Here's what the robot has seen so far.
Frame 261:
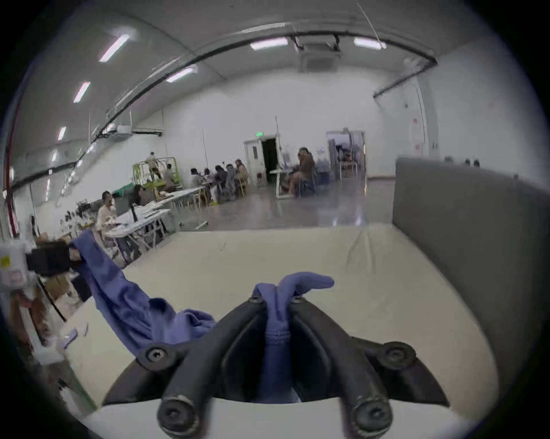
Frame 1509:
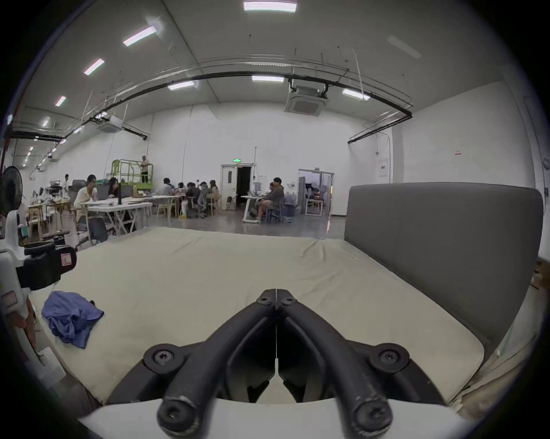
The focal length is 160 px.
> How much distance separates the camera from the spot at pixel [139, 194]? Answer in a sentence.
In camera coordinates, the spot at pixel [139, 194] has a depth of 2.24 metres.
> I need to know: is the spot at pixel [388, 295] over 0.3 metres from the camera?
Yes
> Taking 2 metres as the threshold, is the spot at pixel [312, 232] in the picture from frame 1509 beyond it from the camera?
Yes
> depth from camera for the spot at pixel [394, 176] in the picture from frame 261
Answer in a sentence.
The spot at pixel [394, 176] in the picture from frame 261 appears at a camera distance of 5.90 metres.
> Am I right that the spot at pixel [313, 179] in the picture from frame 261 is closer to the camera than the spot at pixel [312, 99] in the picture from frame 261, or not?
Yes
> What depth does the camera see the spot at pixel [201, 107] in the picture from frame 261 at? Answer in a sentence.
The z-distance from the camera to the spot at pixel [201, 107] in the picture from frame 261 is 5.88 metres.
